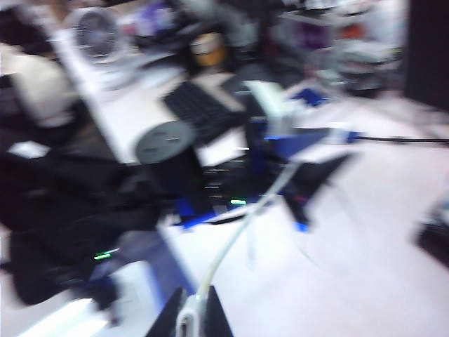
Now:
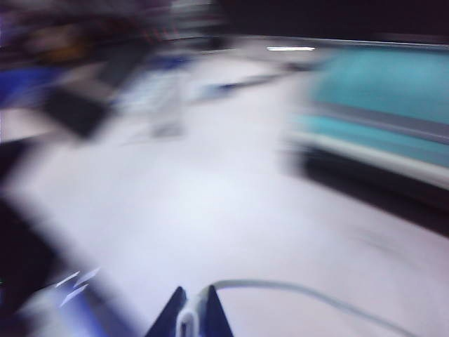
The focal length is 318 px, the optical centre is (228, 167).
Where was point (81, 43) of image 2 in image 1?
[212, 51]
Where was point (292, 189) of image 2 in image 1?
[409, 255]
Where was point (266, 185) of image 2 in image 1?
[381, 242]
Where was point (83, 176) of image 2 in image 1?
hidden
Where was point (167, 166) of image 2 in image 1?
hidden
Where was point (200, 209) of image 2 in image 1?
[305, 241]
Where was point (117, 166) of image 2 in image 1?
hidden
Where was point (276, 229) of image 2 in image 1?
[386, 289]
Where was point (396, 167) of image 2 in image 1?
out of view
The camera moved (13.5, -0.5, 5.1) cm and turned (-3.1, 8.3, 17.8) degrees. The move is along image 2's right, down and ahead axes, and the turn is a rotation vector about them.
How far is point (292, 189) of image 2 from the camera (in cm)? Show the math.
Match in image 1: (409, 255)
Lens distortion: small
Corrected for the turn = (409, 255) rotated by (3.1, -8.3, -17.8) degrees = (365, 184)
Disparity in x = 365 - 292 = 73 px
Pixels from centre = 365 - 228 = 137 px
Depth = (focal length · move right - pixels from centre · move ahead) / disparity = (318 · 13.5 - 137 · 5.1) / 73 = (4293 - 698.7) / 73 = 3594.3 / 73 = 49.2 cm
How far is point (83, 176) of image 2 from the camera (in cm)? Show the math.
Match in image 1: hidden, so can't triangulate
Estimated depth ≈ 75.2 cm
